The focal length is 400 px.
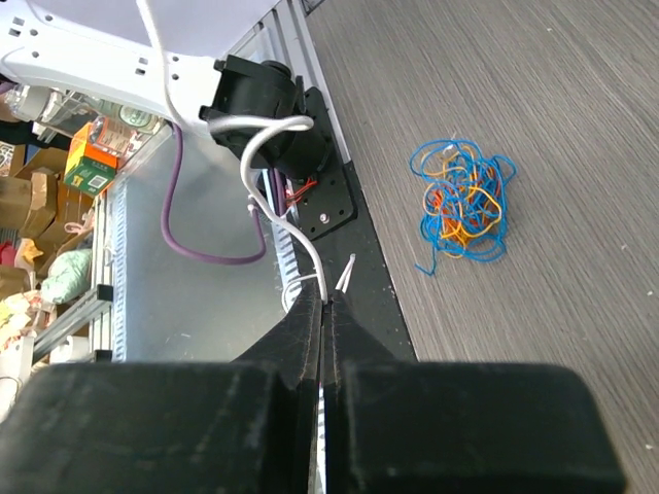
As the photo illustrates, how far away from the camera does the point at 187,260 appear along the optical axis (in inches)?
23.14

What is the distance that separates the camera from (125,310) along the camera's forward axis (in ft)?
2.161

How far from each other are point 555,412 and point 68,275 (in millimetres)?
2367

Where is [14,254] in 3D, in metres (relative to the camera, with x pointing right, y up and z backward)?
(-2.126, -0.054, -2.682)

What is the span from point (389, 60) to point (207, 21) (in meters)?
0.340

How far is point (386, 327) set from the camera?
371mm

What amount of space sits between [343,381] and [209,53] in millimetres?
740

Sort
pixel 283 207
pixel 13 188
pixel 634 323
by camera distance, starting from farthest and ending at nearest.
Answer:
pixel 13 188 → pixel 283 207 → pixel 634 323

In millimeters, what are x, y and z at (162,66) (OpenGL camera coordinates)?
(-146, 156, -346)

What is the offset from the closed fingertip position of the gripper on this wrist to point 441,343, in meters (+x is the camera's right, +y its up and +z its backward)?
(0.095, -0.063, -0.188)

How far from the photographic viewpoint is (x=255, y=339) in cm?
46.4

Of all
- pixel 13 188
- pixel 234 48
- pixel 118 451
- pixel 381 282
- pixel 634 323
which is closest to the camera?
pixel 118 451

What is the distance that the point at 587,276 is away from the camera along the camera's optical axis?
0.937ft

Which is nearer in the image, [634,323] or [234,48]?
[634,323]

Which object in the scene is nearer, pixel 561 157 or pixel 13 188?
pixel 561 157

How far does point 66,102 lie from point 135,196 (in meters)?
0.211

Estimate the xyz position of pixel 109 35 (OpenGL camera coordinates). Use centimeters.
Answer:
(-19.4, 18.5, -34.9)

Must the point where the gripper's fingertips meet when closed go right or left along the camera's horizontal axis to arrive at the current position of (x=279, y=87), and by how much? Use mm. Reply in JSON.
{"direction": "left", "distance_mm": 44}

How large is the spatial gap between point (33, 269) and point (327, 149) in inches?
108.76

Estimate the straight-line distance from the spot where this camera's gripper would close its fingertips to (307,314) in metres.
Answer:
0.037

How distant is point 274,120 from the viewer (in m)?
0.363

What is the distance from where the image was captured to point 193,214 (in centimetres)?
60.9

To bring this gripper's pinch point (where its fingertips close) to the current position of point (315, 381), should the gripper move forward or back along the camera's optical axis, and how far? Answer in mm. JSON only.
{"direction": "back", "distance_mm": 74}

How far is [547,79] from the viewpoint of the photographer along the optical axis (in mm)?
338

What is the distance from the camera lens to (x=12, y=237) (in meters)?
2.583

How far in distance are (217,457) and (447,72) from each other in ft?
1.429

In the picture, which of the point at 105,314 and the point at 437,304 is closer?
the point at 437,304
